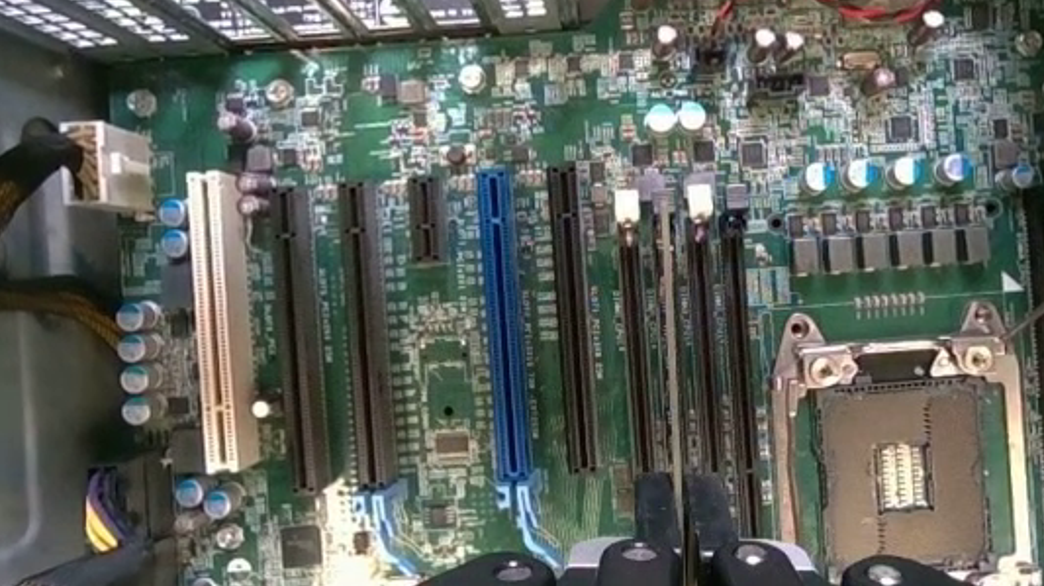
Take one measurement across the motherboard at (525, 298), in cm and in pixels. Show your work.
Real size: about 27.2 cm
Edge pixels: (126, 325), (1032, 264)
Size in the image = sqrt((1032 - 126)^2 + (325 - 264)^2) = 908 px
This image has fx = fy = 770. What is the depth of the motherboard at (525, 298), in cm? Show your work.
Depth = focal length * real size / size in the image = 770 * 27.2 / 908 = 23.1 cm
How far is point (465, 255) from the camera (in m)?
0.234
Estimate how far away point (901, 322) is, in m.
0.234
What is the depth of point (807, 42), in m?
0.235
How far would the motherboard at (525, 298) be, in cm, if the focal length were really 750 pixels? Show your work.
Depth = focal length * real size / size in the image = 750 * 27.2 / 908 = 22.5 cm
